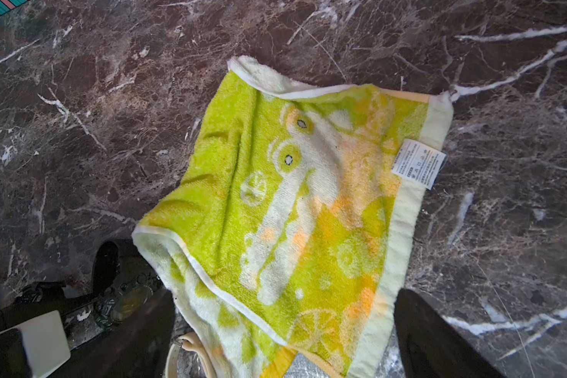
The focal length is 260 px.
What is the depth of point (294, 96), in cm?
24.9
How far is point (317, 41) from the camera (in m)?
0.268
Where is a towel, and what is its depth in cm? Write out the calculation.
Pixel: (296, 197)
Endpoints: (172, 191), (409, 258)
Span in the image = sqrt((409 - 172)^2 + (258 - 191)^2) = 246 px
Real span: about 22.7 cm
Depth = focal length * real span / span in the image = 260 * 22.7 / 246 = 24.0 cm
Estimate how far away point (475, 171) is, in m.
0.208
